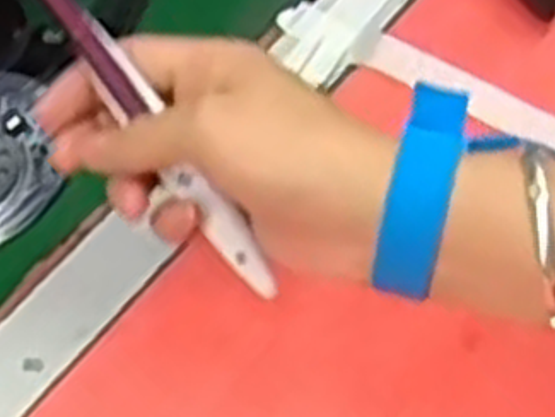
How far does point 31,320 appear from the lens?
1.645 feet

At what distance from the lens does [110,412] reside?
47.4 cm

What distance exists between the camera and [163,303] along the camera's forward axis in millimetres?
497

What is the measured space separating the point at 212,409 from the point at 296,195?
0.346 ft

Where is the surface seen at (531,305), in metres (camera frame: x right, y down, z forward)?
(0.083, 0.031, 0.409)

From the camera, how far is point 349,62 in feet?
1.854

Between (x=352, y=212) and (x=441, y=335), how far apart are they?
0.099 m

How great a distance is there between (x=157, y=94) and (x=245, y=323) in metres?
0.098

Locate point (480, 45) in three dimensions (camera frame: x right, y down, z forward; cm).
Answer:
(9.3, -7.5, 57.8)

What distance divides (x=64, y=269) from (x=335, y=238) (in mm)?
146

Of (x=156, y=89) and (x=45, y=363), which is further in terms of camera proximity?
(x=45, y=363)

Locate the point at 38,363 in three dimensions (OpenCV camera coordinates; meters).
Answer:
(-0.090, 0.058, 0.493)

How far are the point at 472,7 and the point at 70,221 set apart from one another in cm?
20.7

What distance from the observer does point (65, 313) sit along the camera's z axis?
505mm

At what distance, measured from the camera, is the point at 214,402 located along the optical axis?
47.1cm

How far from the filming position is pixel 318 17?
58.9cm

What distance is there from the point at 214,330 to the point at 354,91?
137 mm

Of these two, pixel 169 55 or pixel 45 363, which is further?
pixel 45 363

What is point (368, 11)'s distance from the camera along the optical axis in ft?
1.931

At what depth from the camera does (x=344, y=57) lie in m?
0.567
